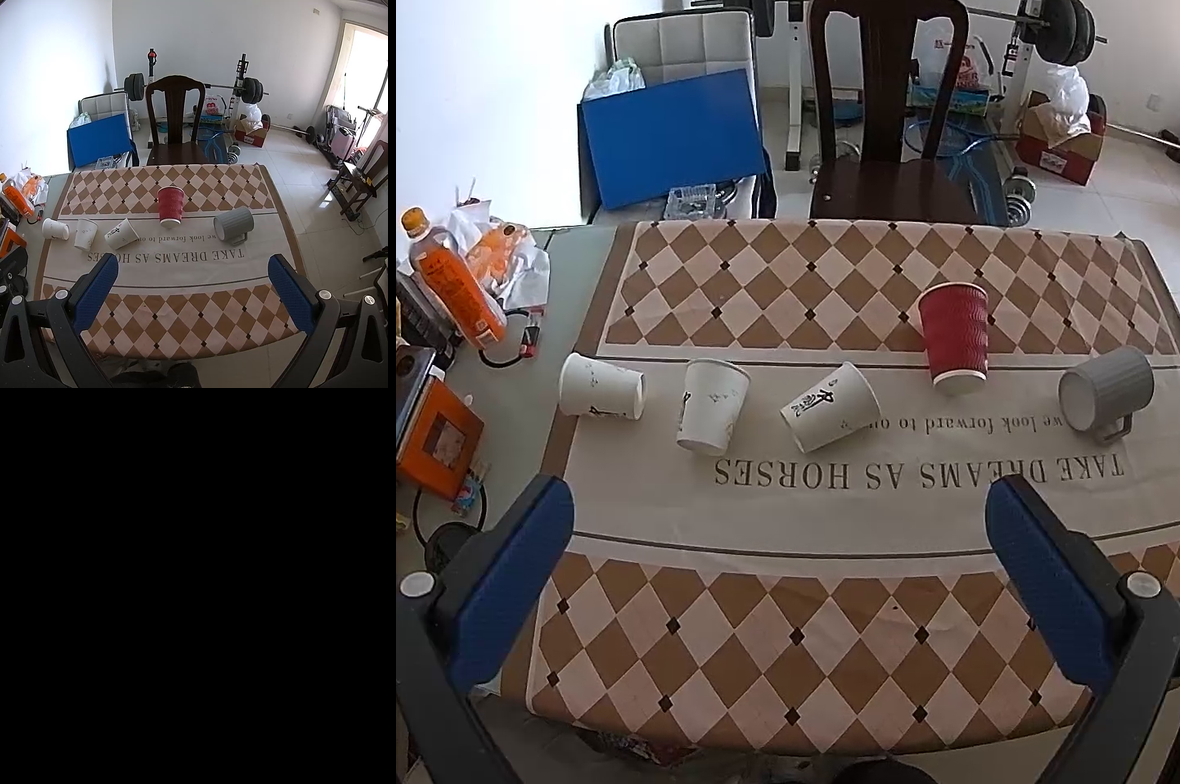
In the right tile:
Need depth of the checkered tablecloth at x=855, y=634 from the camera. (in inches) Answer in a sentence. In this image, the depth of the checkered tablecloth at x=855, y=634 is roughly 16.4 inches.
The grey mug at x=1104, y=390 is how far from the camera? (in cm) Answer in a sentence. From the viewpoint of this photo, the grey mug at x=1104, y=390 is 47.5 centimeters away.
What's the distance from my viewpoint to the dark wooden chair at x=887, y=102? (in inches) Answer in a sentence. Seen from the camera, the dark wooden chair at x=887, y=102 lies at a depth of 49.4 inches.
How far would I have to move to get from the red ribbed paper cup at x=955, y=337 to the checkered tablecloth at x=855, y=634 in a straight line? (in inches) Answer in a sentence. The segment joining the red ribbed paper cup at x=955, y=337 and the checkered tablecloth at x=855, y=634 has a length of 13.2 inches.
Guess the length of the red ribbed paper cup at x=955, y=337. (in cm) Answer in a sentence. The span of the red ribbed paper cup at x=955, y=337 along its longest direction is 12.7 centimeters.
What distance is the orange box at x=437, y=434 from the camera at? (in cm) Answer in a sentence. The distance between the lens and the orange box at x=437, y=434 is 47.6 centimeters.
